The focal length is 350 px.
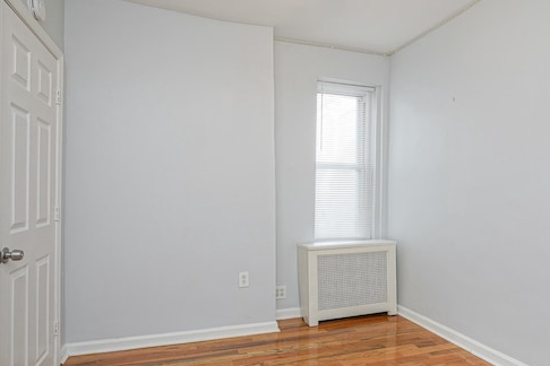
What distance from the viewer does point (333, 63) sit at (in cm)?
344

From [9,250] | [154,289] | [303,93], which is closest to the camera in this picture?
[9,250]

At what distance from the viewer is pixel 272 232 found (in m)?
3.04

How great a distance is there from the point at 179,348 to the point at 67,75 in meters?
2.16

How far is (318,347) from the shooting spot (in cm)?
264

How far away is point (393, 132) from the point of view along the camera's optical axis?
350 centimetres

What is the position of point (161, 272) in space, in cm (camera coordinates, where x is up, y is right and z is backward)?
(-70, -87, -279)

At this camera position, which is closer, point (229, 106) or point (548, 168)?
point (548, 168)

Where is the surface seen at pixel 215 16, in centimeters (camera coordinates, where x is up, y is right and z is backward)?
(135, -47, -290)

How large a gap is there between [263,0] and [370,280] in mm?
2571

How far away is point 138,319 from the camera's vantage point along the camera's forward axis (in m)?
2.74

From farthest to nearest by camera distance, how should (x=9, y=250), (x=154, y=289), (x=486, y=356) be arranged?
(x=154, y=289), (x=486, y=356), (x=9, y=250)

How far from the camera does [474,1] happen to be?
2.48 meters

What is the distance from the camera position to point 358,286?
3208mm

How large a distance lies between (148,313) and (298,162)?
1.78m

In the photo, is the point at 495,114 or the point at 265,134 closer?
the point at 495,114

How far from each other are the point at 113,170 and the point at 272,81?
1.45m

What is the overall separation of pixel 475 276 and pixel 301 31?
2.49 m

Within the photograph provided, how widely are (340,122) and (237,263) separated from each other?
5.72 ft

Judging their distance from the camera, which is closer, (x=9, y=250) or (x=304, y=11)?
(x=9, y=250)

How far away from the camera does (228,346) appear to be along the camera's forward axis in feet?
8.94

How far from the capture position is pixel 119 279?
8.87ft

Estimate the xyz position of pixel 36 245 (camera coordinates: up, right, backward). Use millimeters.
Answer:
(-356, -1337, -2090)
